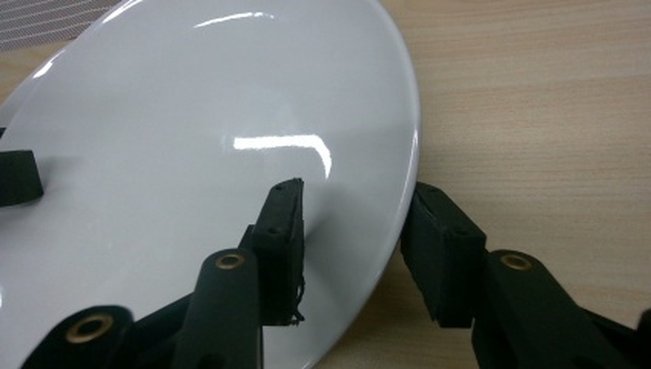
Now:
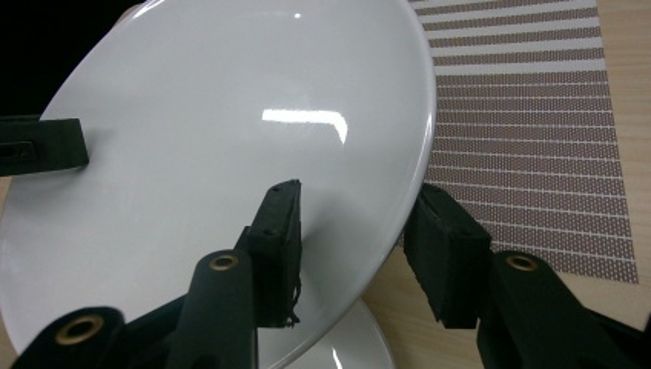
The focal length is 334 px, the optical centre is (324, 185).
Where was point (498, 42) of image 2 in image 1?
out of view
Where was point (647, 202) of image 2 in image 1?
out of view
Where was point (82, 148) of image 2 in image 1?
moved
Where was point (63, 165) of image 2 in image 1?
moved
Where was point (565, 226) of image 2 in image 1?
out of view
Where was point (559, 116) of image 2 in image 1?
out of view
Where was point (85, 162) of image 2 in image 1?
moved
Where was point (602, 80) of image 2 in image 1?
out of view
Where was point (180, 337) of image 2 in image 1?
on the gripper
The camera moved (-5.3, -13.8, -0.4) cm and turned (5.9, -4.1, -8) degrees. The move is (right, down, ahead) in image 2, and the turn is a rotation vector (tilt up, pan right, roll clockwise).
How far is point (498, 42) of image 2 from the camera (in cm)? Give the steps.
Match in image 1: out of view, so can't triangulate
Estimated depth ≈ 27.4 cm
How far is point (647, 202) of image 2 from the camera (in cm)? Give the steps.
Match in image 1: out of view, so can't triangulate
Estimated depth ≈ 19.3 cm
